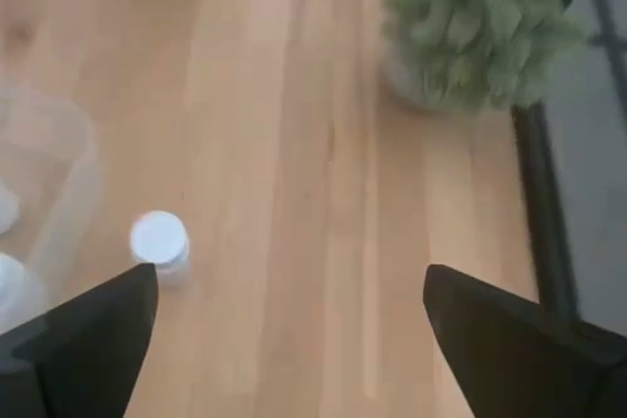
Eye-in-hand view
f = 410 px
**To reach the loose bottle seen at 159,239 starting at the plant, which would be the wrong way to move in the image, right or left?
1. left
2. right**
2. right

**If I poke the loose bottle seen at 159,239 on its left side, will it slide toward the centre of the photo?
1. no
2. yes**
2. yes

**If you push the plant toward the centre of the photo, on which side of it are you, right or left?
1. left
2. right**
2. right

